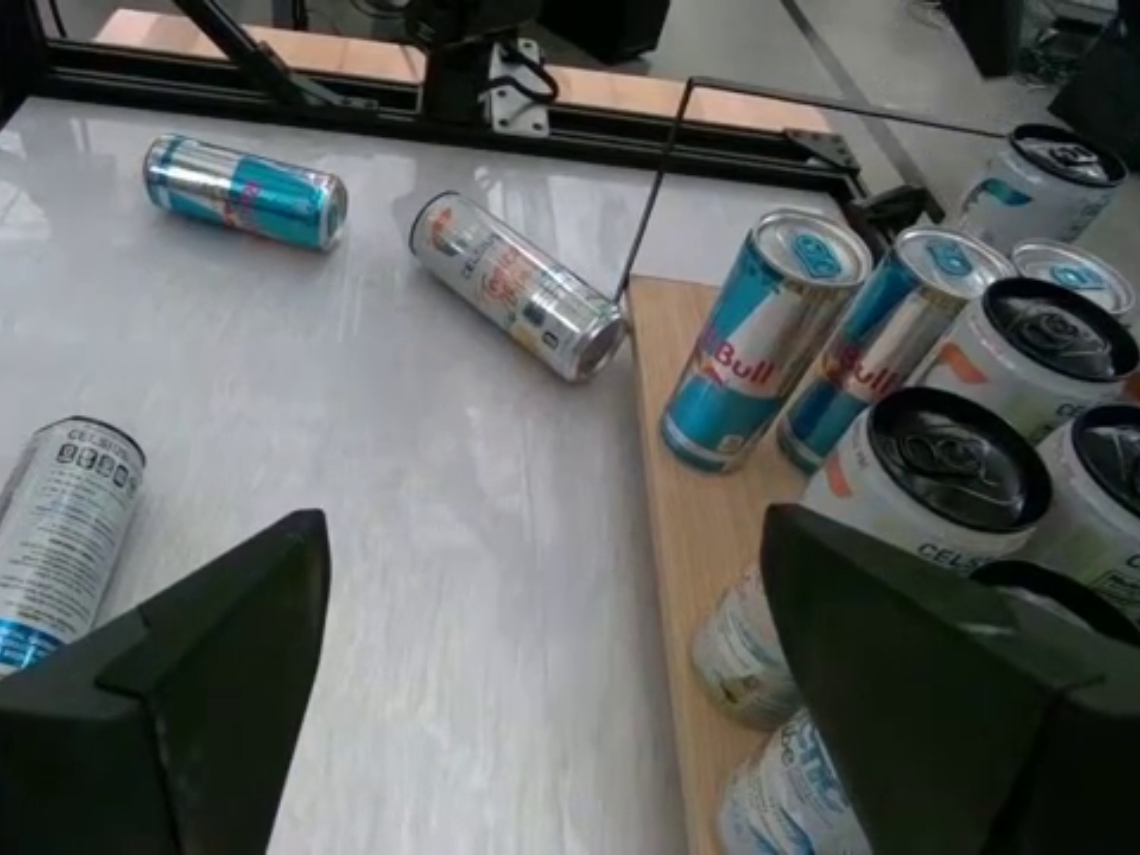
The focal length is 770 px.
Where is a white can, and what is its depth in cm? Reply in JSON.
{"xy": [1036, 355], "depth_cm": 26.5}
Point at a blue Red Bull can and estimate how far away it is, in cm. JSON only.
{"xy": [799, 271], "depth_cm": 31.7}
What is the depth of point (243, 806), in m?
0.077
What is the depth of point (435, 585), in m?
0.399
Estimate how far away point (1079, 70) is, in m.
3.269
